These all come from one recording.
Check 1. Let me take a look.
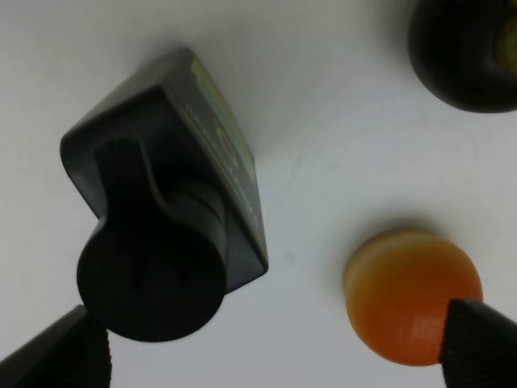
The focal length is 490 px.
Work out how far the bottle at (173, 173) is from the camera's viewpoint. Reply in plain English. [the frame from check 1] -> The bottle at (173, 173) lies at roughly 14.3 centimeters from the camera.
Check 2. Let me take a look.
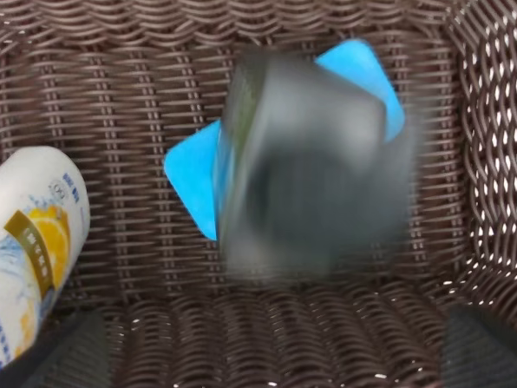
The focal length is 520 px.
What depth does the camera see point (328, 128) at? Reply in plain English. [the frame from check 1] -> Looking through the camera, point (328, 128) is about 23.9 centimeters away.
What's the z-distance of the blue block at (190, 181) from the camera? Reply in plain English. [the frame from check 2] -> The depth of the blue block at (190, 181) is 26.5 centimeters.
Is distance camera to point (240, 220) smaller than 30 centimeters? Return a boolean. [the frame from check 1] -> true
